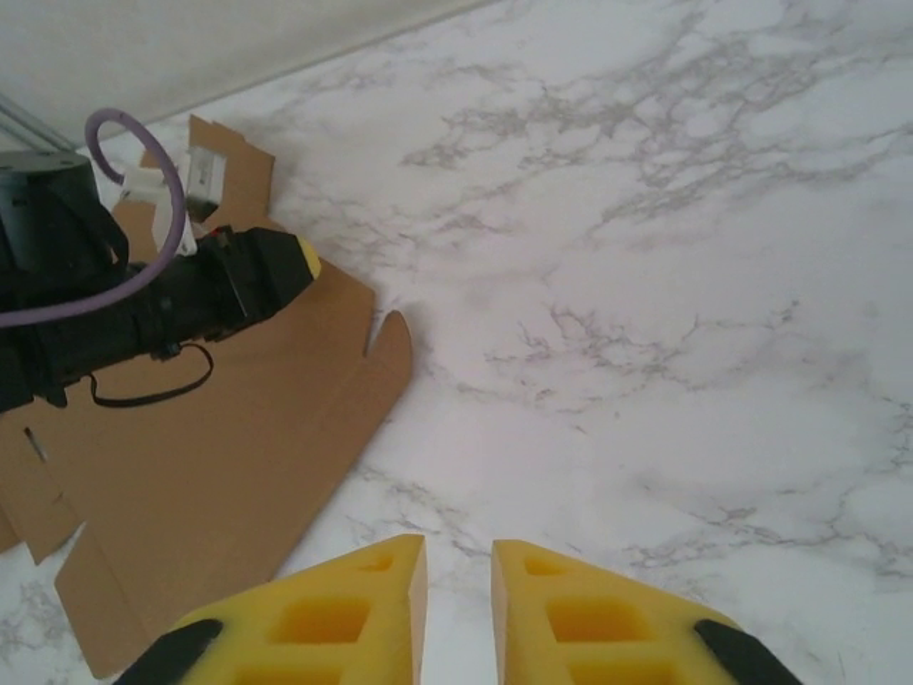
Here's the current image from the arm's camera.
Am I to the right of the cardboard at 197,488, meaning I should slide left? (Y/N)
Y.
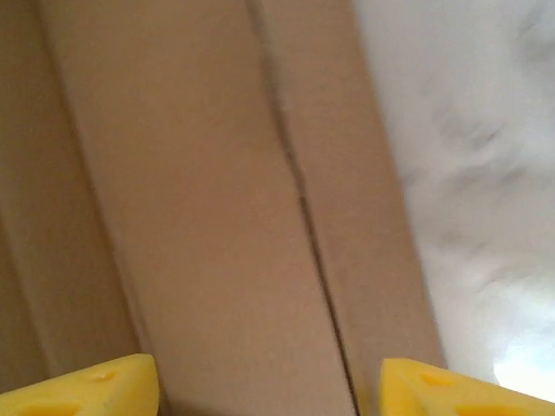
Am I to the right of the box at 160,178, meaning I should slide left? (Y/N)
Y.
